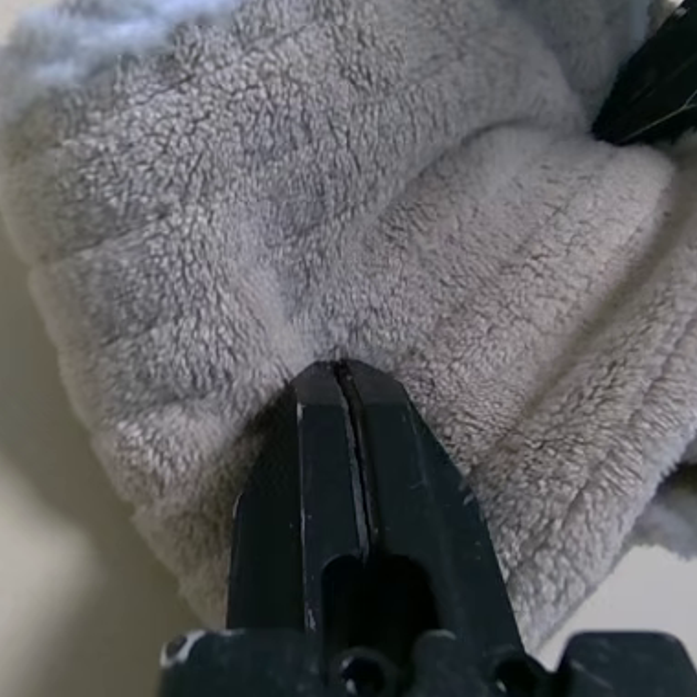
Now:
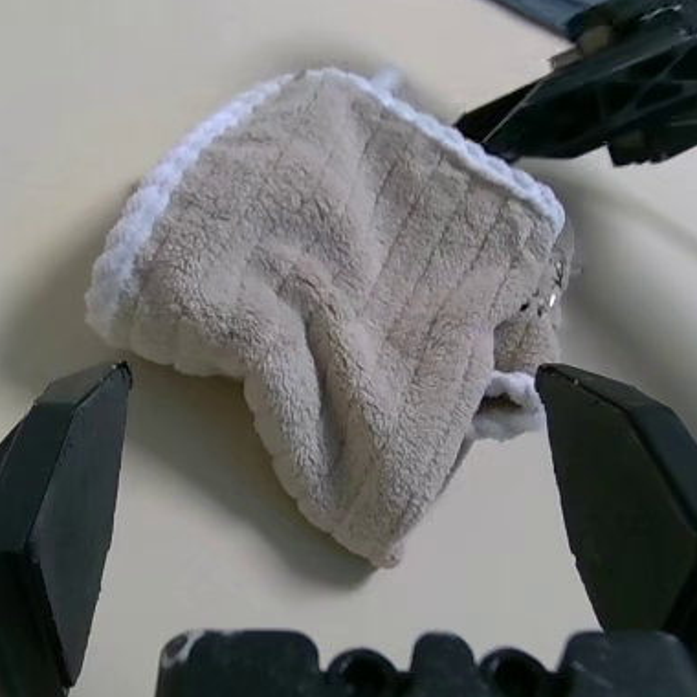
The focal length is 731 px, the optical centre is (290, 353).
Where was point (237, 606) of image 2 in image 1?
out of view
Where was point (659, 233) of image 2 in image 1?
out of view
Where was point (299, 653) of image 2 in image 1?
on the gripper
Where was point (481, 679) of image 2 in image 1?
on the gripper
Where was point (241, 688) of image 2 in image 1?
on the gripper
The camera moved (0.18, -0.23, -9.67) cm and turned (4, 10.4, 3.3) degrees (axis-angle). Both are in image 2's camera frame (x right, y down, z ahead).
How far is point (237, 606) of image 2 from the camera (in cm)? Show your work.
Same point in image 1: out of view, so can't triangulate
Depth by eye ≈ 19.3 cm
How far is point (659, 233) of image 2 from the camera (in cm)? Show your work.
Same point in image 1: out of view, so can't triangulate
Depth by eye ≈ 35.3 cm
